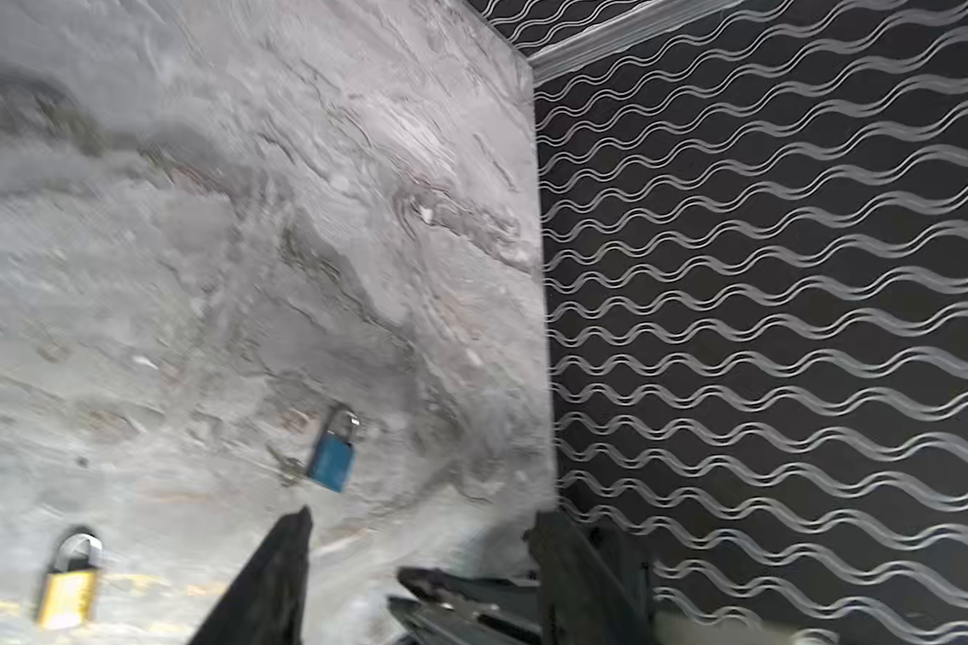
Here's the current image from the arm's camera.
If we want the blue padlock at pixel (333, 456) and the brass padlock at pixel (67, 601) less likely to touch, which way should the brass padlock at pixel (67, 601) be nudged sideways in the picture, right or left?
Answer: left
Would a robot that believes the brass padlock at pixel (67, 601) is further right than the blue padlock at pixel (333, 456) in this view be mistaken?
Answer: yes
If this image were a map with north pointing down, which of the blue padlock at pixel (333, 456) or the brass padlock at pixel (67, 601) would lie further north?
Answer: the brass padlock
